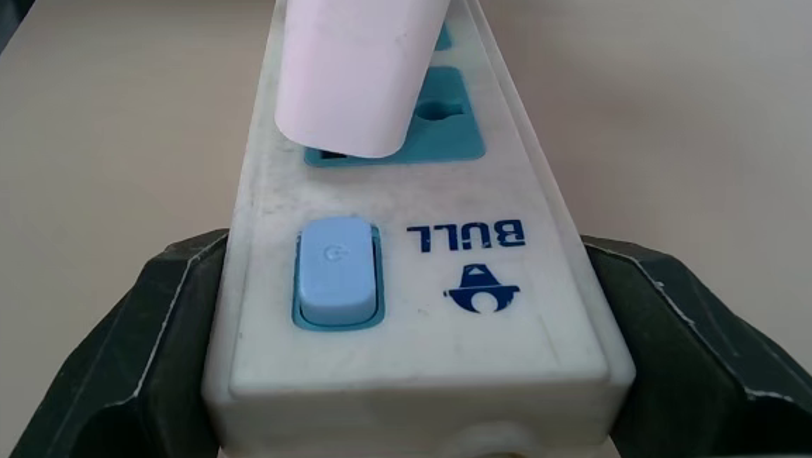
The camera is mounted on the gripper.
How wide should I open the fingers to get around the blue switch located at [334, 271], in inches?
0.5 inches
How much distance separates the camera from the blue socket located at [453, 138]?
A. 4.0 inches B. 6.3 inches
A
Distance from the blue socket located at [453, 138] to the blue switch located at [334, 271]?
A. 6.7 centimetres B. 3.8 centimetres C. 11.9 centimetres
B
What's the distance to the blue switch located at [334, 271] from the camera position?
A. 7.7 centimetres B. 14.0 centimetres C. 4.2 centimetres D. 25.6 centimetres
A
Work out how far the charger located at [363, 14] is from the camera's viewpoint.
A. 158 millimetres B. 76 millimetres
B
